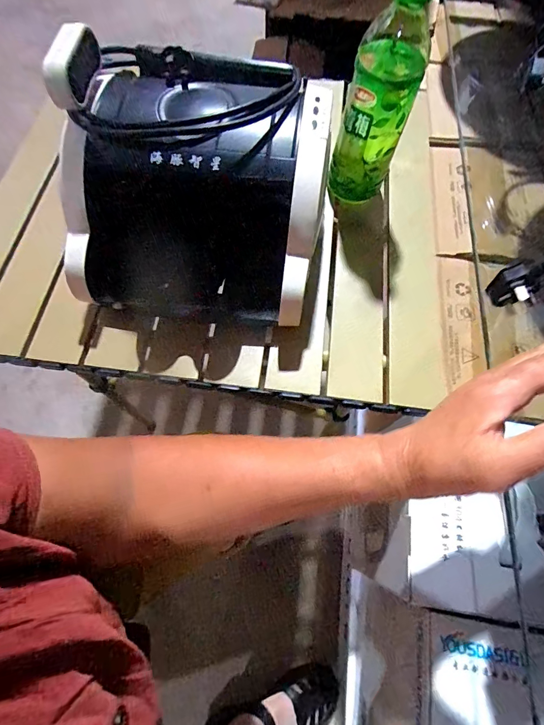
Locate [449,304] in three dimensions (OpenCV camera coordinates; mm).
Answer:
(229, -75, 478)

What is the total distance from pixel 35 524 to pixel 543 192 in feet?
2.36

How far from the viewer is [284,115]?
0.31 m

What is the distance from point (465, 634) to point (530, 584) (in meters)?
0.08

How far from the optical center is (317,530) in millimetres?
786

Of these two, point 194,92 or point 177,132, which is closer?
point 177,132

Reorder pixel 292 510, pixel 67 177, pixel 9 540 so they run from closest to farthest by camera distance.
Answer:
pixel 9 540 < pixel 292 510 < pixel 67 177

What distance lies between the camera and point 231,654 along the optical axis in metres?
0.70

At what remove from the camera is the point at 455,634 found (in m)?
0.35

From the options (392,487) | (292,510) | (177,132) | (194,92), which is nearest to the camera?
(392,487)

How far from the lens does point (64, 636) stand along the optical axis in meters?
0.20

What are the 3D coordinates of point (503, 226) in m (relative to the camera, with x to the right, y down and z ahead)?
(0.334, -0.196, 0.534)

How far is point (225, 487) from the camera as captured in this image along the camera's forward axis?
10.66 inches

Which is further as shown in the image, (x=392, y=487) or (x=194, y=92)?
(x=194, y=92)

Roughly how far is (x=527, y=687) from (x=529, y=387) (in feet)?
0.98

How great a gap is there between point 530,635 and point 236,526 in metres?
0.30

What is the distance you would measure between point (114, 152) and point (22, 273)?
0.59 m

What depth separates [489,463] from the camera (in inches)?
7.75

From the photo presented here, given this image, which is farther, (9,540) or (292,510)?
(292,510)

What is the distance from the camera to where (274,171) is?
32.0 cm

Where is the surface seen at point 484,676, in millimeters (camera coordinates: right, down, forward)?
(192, 283, 333)

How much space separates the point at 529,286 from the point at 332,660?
0.70m

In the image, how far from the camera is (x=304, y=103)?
317mm
